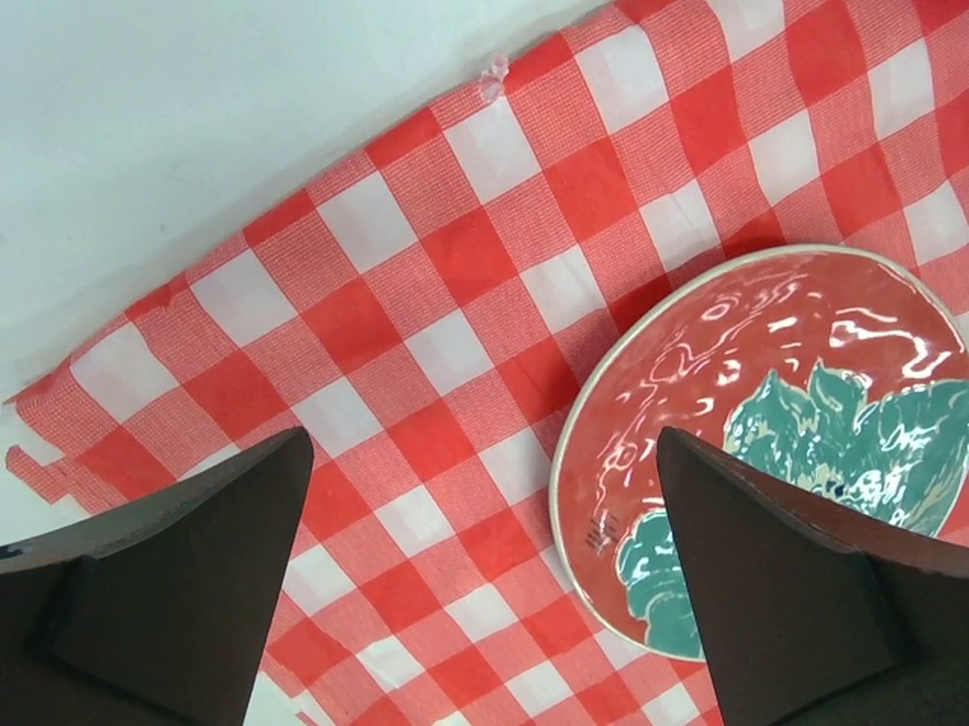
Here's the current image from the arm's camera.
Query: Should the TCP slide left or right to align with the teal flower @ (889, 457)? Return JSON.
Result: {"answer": "right"}
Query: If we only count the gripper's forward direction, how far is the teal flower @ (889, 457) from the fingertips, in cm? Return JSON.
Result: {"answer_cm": 8}
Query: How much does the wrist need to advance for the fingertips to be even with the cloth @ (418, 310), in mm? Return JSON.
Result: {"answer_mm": 98}
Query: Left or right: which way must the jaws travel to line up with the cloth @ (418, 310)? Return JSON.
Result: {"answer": "left"}
